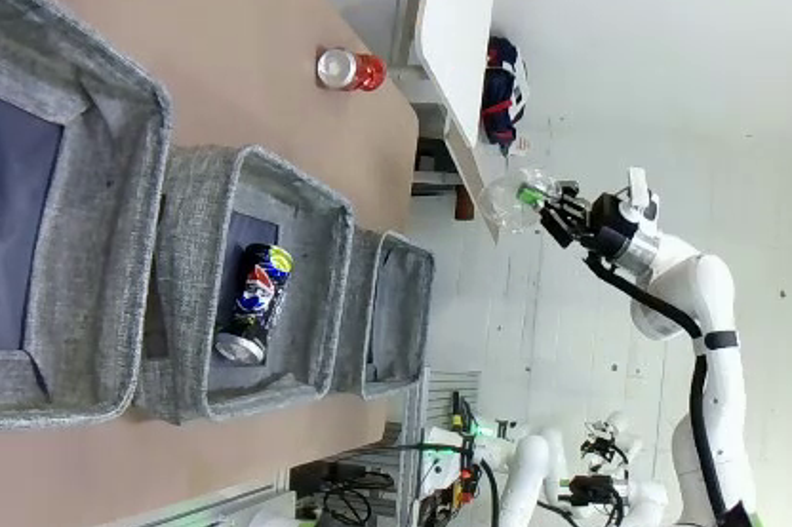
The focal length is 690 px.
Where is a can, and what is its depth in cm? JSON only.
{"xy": [242, 339], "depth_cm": 62.1}
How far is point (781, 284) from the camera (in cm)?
343.1
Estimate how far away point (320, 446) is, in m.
0.93
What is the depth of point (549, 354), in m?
3.62
